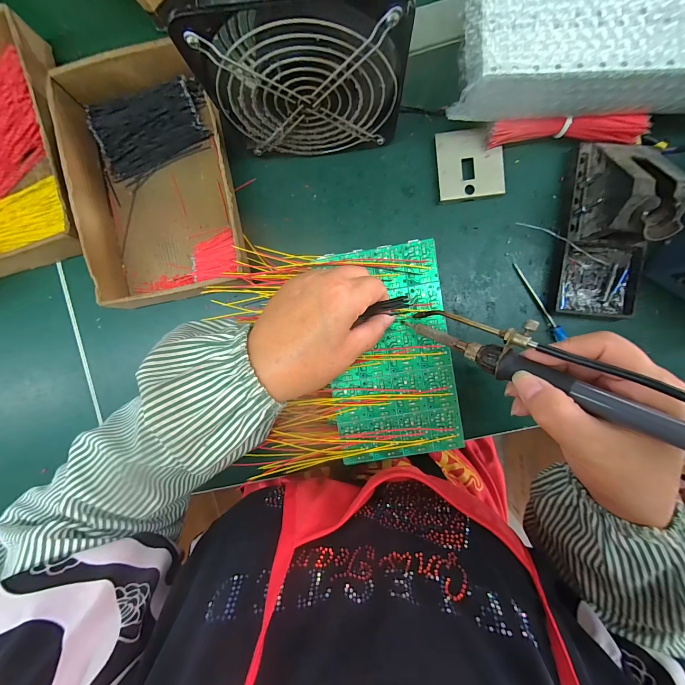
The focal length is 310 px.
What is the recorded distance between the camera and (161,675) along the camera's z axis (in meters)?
0.15

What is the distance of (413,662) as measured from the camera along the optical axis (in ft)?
0.50

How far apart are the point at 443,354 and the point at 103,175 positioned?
0.40m

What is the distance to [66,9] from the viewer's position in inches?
22.30

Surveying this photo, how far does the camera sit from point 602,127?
28.4cm

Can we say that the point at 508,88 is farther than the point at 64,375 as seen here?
No

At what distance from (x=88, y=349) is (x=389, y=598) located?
39.1cm

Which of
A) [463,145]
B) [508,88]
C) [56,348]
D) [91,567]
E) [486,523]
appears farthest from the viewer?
[56,348]

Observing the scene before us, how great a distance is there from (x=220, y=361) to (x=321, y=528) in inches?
5.24

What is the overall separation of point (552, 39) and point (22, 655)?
512 millimetres

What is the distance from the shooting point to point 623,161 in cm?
26.3

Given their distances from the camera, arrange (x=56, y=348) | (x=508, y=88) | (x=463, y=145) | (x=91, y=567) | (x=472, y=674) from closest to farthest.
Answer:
(x=472, y=674), (x=91, y=567), (x=508, y=88), (x=463, y=145), (x=56, y=348)

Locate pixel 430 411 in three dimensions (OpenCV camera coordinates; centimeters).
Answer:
(7.4, 5.8, 25.9)

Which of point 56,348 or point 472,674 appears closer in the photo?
point 472,674

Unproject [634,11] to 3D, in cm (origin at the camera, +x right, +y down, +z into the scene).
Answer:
(22.4, -25.3, 23.7)

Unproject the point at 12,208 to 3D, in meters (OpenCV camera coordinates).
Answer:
(-0.354, -0.144, 0.332)

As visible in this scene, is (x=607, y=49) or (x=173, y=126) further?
(x=173, y=126)

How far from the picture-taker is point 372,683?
0.14m

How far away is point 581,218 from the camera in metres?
0.29

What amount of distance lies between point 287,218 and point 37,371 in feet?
1.15

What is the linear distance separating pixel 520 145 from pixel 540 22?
0.09 metres

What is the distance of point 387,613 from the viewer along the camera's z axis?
175mm

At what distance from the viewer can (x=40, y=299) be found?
350 millimetres
